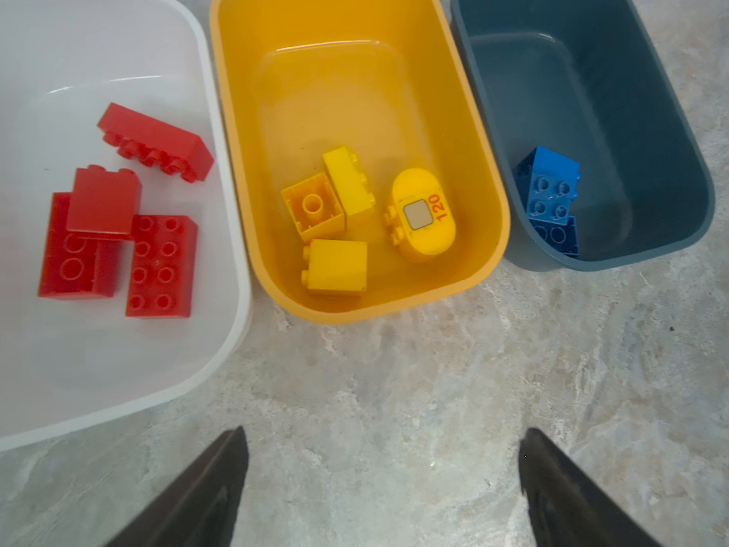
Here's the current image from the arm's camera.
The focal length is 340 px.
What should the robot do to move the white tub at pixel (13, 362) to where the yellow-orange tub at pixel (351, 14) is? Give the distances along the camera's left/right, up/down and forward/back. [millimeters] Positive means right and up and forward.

[200, 250, 77]

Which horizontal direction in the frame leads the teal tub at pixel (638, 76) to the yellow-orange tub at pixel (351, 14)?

left

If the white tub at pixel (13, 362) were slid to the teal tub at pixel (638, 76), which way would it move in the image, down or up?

up

